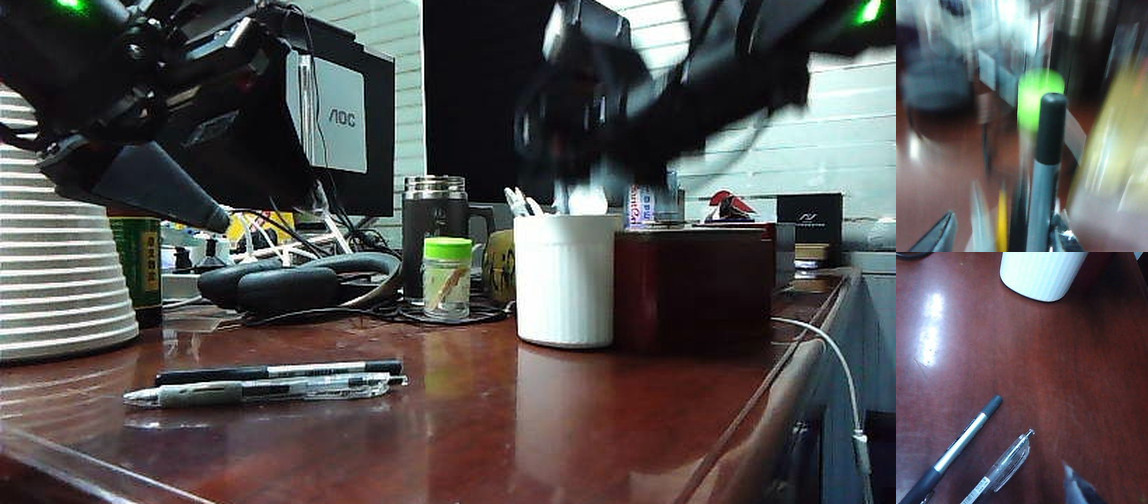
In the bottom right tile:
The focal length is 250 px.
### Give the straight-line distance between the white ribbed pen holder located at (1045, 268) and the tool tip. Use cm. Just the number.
22

